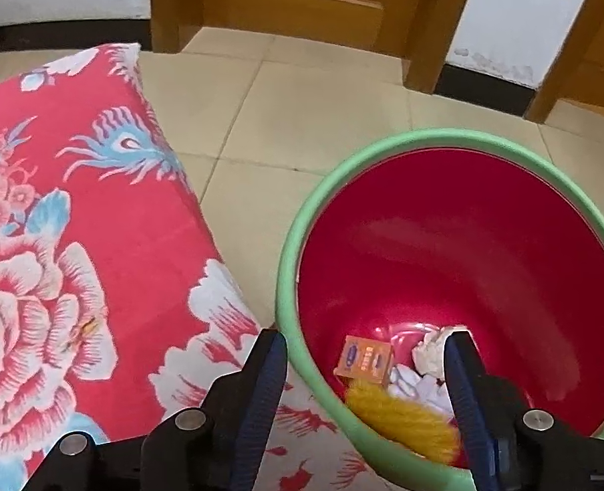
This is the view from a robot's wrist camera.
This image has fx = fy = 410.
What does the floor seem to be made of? Beige tiles
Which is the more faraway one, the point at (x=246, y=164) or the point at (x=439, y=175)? point at (x=246, y=164)
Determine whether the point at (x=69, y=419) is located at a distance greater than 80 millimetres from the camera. yes
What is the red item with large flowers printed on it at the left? It is a piece of floral fabric, which looks like a bed or cushion cover.
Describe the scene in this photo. A round bin with a red inside and a green rim holds a small orange box, some crumpled white items and something fuzzy and yellow. Beside it is red fabric with a floral pattern, and behind them are a beige tiled floor and brown wooden door frames. Black gripper fingers reach in from the bottom edge.
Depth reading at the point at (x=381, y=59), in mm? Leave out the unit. 1373
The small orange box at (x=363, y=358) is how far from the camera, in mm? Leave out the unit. 400
